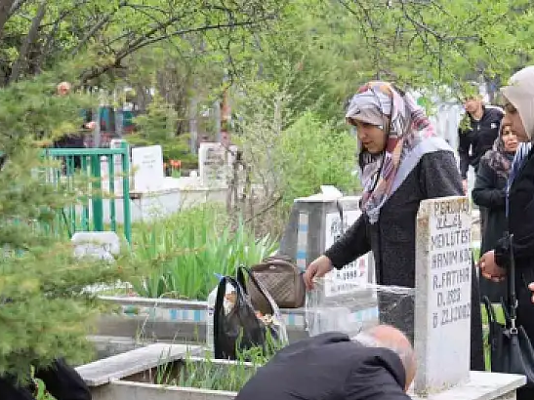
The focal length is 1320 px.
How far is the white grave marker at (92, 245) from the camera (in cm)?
734.0
